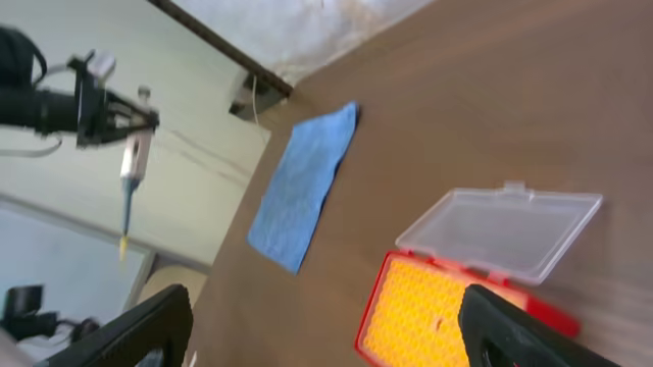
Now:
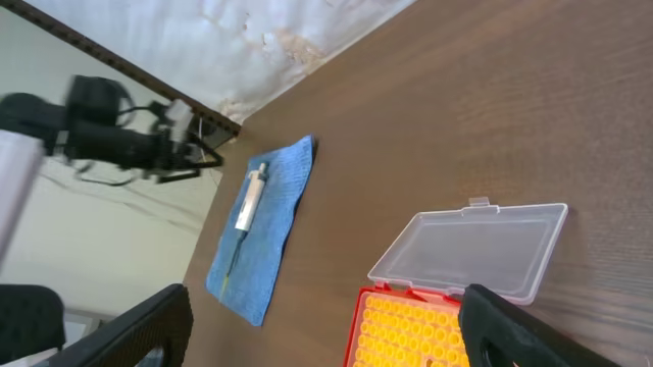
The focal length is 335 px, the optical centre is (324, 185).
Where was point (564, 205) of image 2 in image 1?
[598, 199]
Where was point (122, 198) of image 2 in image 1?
[179, 148]
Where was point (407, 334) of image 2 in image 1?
[423, 296]
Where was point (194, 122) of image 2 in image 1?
[248, 81]
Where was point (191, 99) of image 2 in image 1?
[247, 57]
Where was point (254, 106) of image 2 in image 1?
[307, 69]
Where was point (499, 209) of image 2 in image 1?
[532, 197]
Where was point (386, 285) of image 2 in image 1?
[410, 253]
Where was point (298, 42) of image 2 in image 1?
[357, 8]
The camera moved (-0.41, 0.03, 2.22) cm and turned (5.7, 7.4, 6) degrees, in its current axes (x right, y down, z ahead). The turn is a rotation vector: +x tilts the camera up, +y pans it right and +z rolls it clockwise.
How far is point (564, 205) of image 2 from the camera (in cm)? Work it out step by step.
Same point in image 1: (598, 199)
Lens distortion: small
With the camera's turn undone = (598, 199) rotated by (-5.7, -7.4, -6) degrees = (535, 206)
Parallax in x = 535 - 564 = -29 px
Pixels from centre = 535 - 324 = 211 px
Depth = (focal length * move right - pixels from centre * move ahead) / parallax = (335 * (-0.41) - 211 * 2.22) / (-29) = (-137.35 - 468.42) / (-29) = -605.77 / (-29) = 20.9 cm
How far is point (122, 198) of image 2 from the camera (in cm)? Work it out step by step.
Same point in image 1: (179, 148)
Lens distortion: small
With the camera's turn undone = (179, 148) rotated by (-5.7, -7.4, -6) degrees = (123, 199)
Parallax in x = 123 - 122 = 1 px, too small to triangulate
Depth by eye ≈ 156.3 cm
